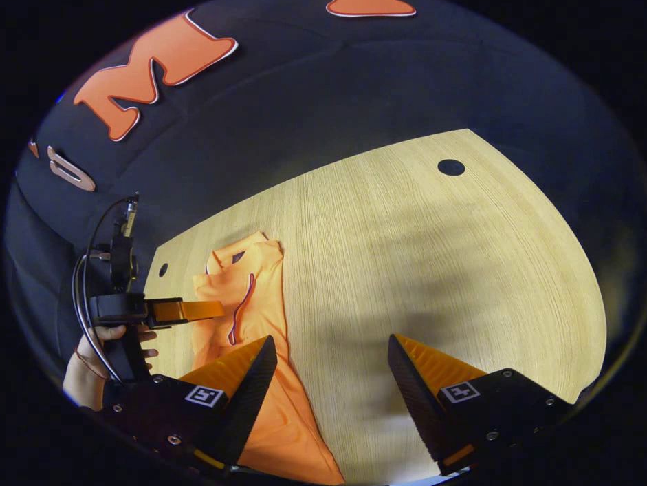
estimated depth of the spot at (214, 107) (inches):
11
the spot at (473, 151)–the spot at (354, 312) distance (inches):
17
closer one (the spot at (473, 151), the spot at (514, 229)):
spot at (514, 229)
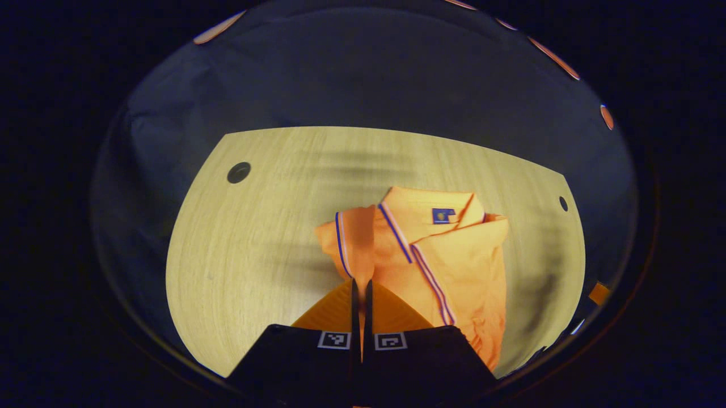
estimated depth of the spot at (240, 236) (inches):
9
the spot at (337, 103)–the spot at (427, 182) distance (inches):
9
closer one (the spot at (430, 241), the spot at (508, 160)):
spot at (430, 241)
